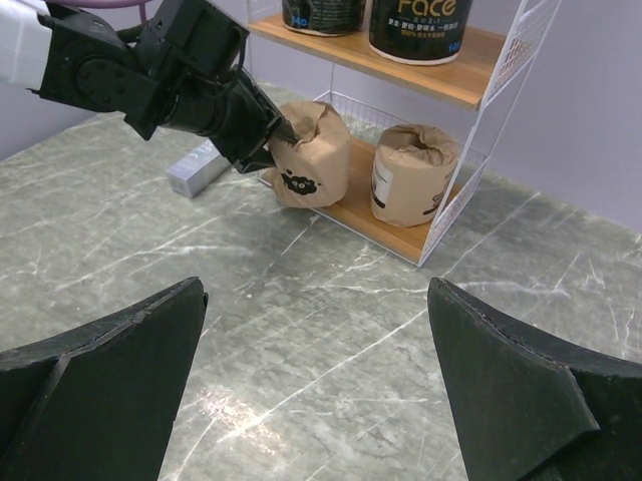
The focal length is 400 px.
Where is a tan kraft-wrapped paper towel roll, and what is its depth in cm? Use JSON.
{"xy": [415, 159], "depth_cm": 50.4}
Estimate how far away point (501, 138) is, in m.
0.67
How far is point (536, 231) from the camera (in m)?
0.61
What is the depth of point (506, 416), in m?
0.08
